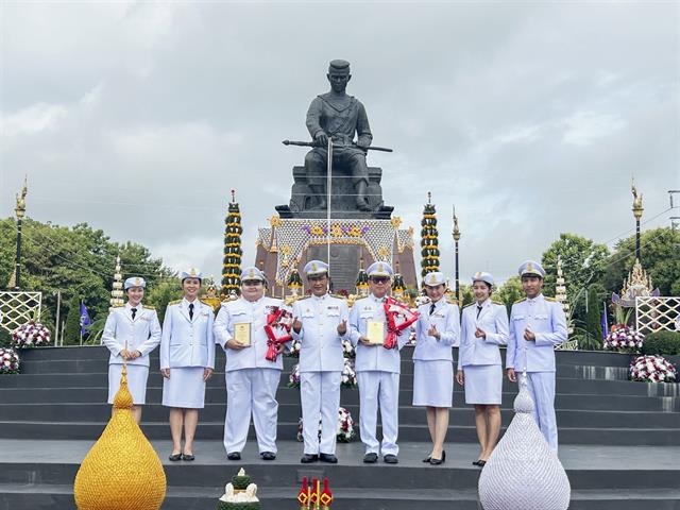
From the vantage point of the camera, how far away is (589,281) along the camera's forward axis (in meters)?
49.1

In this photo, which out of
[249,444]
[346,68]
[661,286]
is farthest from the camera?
[661,286]

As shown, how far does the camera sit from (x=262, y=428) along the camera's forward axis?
795 centimetres

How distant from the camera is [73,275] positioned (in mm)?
45750

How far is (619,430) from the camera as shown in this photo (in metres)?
9.80

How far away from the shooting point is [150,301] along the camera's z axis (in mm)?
44062

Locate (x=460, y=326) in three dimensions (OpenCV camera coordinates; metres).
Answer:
(1.32, 0.78, 8.35)

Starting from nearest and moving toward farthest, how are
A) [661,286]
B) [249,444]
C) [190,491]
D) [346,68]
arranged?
[190,491] < [249,444] < [346,68] < [661,286]

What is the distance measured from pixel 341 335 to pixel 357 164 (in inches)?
429

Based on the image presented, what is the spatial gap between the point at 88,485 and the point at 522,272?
5056 millimetres

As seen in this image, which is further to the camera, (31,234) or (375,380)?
(31,234)

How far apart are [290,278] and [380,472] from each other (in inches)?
365

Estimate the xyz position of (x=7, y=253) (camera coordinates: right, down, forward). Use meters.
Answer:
(-18.49, -0.09, 42.59)

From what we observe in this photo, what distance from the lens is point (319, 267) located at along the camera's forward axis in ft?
26.6

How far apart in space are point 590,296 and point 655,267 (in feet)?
94.3

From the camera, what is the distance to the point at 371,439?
25.4 feet

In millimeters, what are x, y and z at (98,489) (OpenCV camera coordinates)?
(-1511, 1464, 4781)

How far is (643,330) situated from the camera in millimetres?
14484

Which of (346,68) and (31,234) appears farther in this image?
(31,234)

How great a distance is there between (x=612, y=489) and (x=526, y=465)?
3788 mm

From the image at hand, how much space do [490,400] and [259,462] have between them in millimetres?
2409

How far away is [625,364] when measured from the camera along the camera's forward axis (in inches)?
505

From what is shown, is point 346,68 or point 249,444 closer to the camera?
point 249,444
